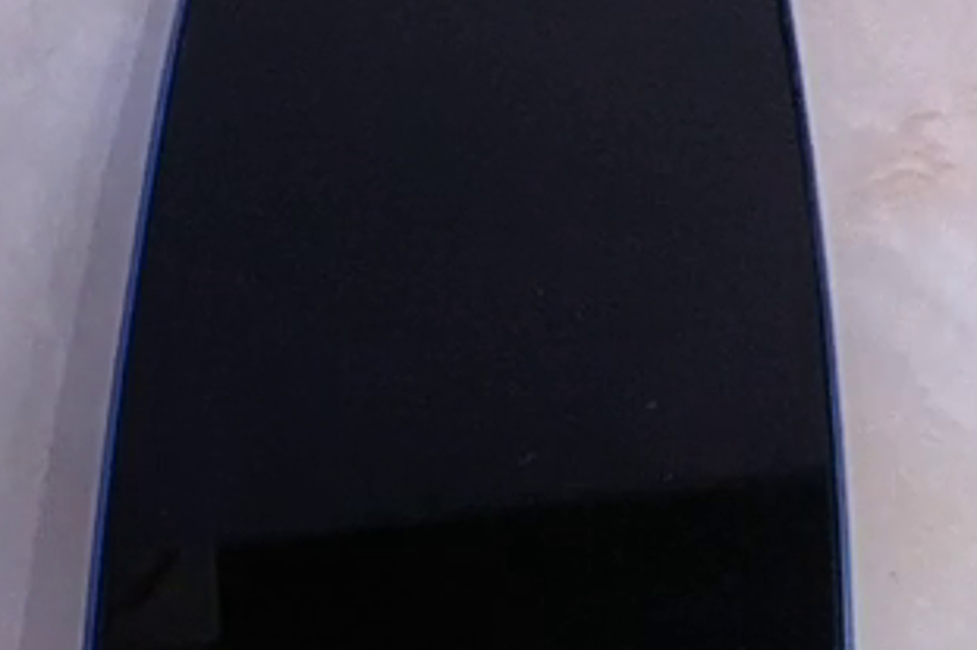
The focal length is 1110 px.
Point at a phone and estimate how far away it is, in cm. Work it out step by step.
Pixel: (460, 378)
Edges: (111, 436), (840, 436)
Span in the image = 840 − 111 = 729 px
True span ≈ 7.1 cm
Depth = focal length × true span ÷ span in the image = 1110 × 7.1 ÷ 729 = 10.8 cm
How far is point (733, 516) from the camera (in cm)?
10.1
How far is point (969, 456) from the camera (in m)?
0.122
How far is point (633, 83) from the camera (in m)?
0.116
